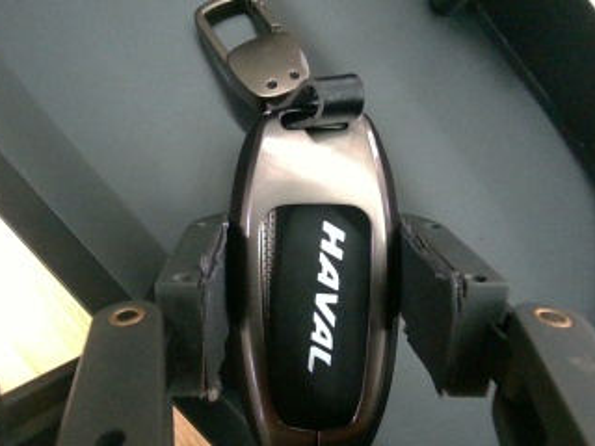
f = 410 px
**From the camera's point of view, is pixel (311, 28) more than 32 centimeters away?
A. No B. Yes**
A

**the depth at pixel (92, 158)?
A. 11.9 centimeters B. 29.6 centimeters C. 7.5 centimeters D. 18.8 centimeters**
A

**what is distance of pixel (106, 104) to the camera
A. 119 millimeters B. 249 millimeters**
A

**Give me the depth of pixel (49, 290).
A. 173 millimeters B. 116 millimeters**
B

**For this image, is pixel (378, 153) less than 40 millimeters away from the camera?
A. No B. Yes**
A

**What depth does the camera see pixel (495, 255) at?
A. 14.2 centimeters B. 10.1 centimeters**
A

